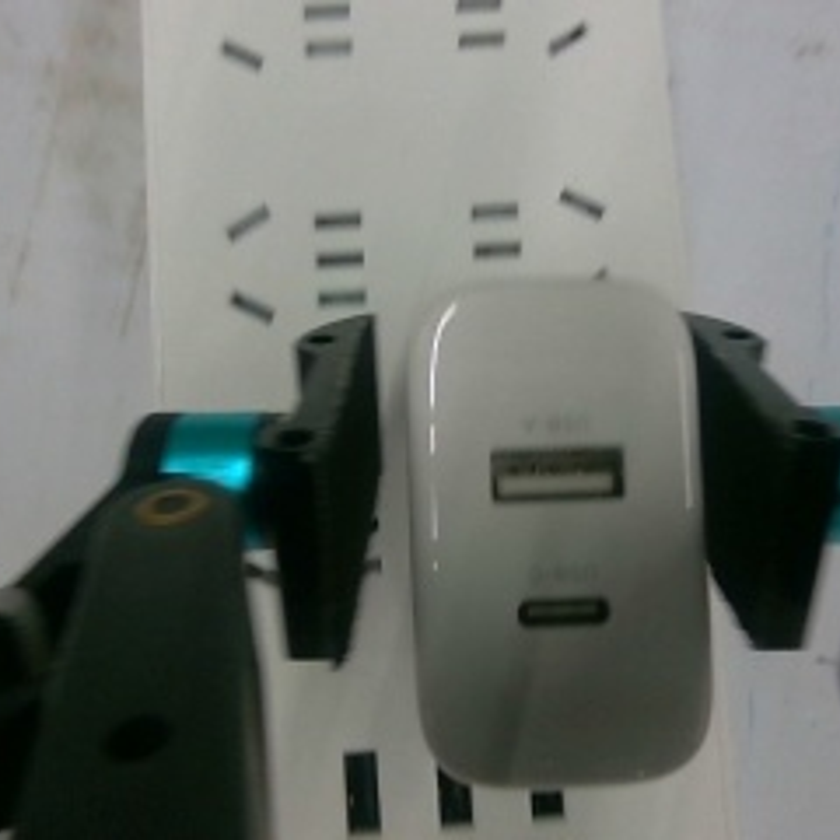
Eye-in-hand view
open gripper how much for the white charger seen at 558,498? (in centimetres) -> About 3.3 centimeters
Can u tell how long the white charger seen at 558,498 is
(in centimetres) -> About 5.7 centimeters
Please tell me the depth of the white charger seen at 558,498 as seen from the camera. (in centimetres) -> About 8.8 centimeters
